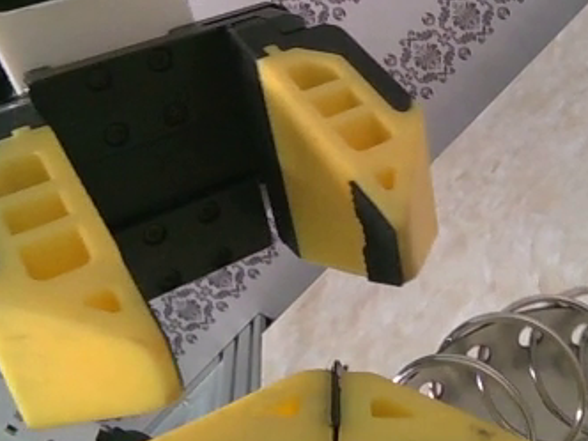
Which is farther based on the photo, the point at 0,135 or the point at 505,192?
the point at 505,192

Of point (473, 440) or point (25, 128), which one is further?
point (25, 128)

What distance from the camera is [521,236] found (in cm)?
53.2

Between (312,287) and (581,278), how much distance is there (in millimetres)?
386

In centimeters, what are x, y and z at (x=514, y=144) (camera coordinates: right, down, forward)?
(20.2, -7.0, 62.5)

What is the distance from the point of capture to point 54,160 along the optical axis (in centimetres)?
14.4

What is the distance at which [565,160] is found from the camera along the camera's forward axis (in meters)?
0.544

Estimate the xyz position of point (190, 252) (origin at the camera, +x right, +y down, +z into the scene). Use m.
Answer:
(-0.029, 0.008, 0.199)

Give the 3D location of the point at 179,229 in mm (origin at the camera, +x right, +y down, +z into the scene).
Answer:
(-31, 2, 194)

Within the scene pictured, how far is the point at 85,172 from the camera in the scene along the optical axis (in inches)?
7.00

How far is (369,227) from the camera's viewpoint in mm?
143

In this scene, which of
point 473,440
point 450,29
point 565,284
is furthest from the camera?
point 450,29

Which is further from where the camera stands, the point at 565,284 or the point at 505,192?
the point at 505,192

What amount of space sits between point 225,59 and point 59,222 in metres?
0.070

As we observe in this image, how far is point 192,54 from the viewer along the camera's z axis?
0.584 ft

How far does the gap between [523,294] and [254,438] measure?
446 millimetres

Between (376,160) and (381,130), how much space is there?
0.011 m

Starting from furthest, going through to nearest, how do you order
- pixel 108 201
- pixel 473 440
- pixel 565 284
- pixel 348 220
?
1. pixel 565 284
2. pixel 108 201
3. pixel 348 220
4. pixel 473 440

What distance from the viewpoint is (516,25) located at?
734 mm

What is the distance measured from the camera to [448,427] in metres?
0.076

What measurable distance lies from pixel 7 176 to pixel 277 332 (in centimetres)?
67.0

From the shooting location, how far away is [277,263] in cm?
84.9
